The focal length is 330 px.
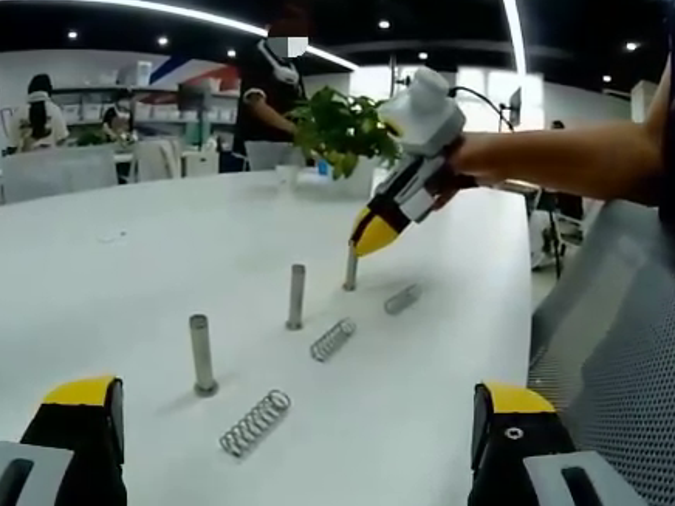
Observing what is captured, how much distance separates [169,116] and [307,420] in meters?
4.715

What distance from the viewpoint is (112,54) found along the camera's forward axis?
10.502 feet

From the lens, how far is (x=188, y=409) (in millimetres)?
179

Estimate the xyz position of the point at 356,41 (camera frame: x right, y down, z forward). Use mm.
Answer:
(372, -3275, 4316)

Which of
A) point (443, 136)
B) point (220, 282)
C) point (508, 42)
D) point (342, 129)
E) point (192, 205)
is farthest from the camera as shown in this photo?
point (508, 42)

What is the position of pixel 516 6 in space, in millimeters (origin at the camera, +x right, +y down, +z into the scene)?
(2145, -2718, 2514)

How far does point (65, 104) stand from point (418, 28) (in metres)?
4.981

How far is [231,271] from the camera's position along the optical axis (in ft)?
1.287

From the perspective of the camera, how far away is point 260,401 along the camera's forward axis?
0.197 metres

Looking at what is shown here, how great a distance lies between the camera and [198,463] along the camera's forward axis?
14.2 centimetres

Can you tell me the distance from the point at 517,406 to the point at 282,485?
4.92 inches

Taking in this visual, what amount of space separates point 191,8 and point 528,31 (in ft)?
14.260

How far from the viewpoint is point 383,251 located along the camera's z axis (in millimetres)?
514

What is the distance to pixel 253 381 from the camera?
217mm

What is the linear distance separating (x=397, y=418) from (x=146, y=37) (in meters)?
5.409

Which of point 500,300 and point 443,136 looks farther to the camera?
point 500,300

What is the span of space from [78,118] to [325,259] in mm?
4641

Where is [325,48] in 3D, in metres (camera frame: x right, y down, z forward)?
(-0.128, -3.391, 4.689)

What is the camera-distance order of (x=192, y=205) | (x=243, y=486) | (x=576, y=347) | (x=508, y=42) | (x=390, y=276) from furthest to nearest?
(x=508, y=42), (x=192, y=205), (x=390, y=276), (x=576, y=347), (x=243, y=486)

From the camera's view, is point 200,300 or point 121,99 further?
point 121,99

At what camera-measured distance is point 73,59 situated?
2732mm

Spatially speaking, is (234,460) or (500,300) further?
(500,300)

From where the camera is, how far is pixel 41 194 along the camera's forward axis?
2.645 feet
